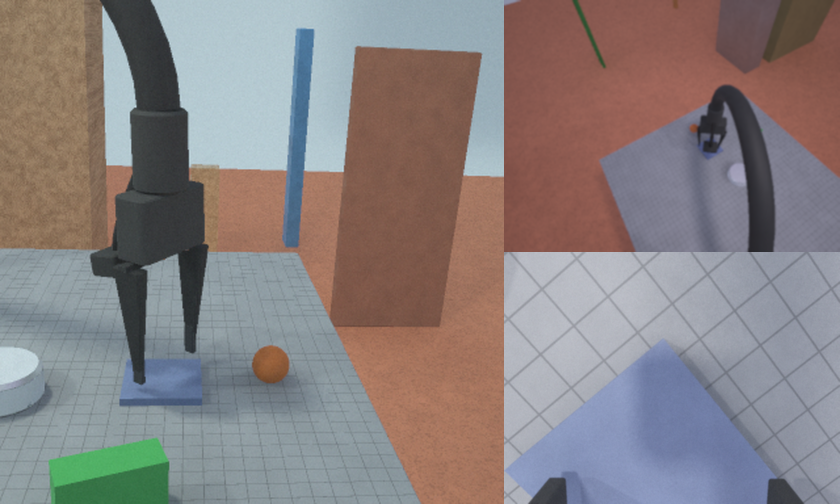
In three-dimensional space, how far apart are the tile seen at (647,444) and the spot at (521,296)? The distance is about 7.4 cm.
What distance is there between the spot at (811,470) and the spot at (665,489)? roughly 6.5 cm
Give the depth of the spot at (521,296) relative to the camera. I'd estimate 10.3 cm.
